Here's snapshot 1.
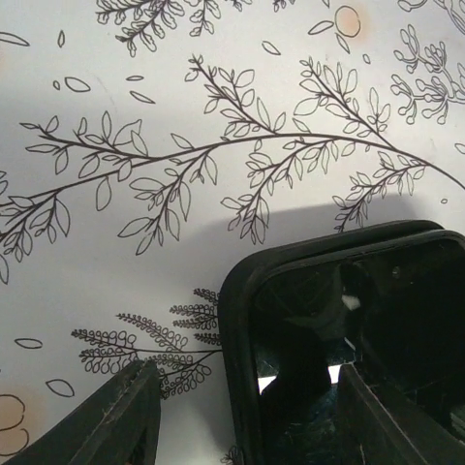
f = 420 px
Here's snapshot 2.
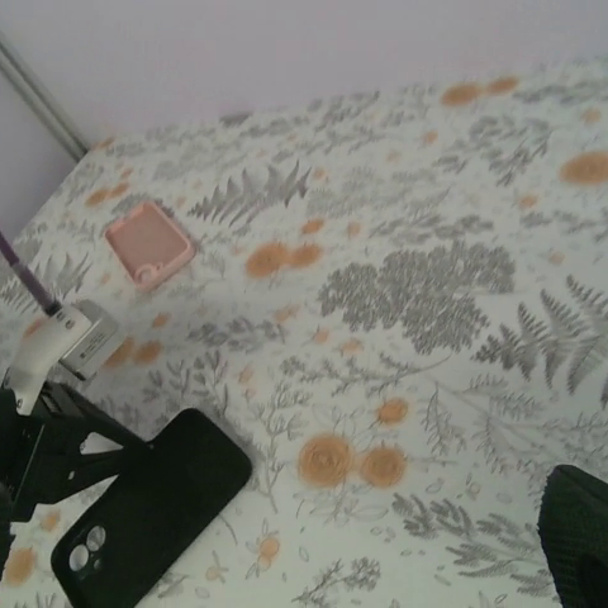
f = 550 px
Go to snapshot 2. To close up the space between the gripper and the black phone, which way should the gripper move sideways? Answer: left
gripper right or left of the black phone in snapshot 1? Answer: left
